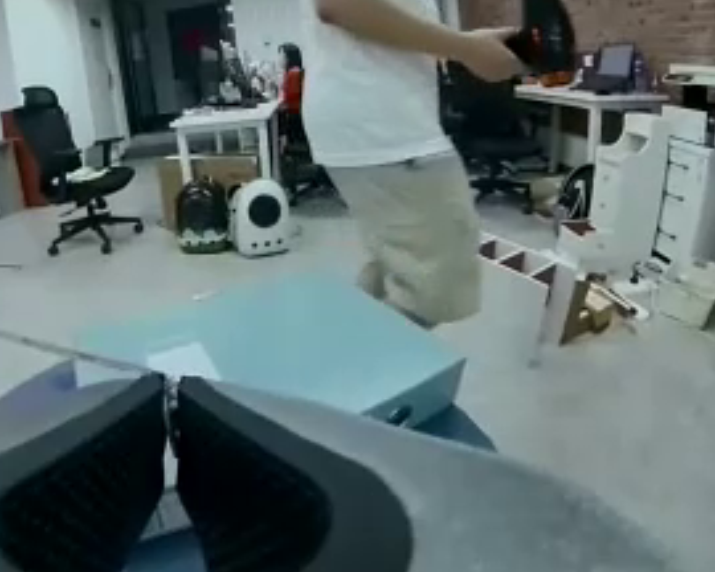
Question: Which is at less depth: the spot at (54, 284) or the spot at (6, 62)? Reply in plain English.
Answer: The spot at (54, 284) is closer.

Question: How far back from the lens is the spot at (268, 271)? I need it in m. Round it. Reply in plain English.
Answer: I'd say 2.1 m.

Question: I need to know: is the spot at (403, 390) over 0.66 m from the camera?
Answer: no

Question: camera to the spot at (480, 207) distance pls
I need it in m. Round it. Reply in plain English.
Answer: 2.8 m.

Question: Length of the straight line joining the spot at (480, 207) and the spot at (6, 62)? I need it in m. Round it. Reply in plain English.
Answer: Approximately 4.2 m.

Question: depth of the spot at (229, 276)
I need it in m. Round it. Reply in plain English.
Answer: That's 2.0 m.

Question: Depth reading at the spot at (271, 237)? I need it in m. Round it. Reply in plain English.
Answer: The camera is 2.1 m from the spot at (271, 237).

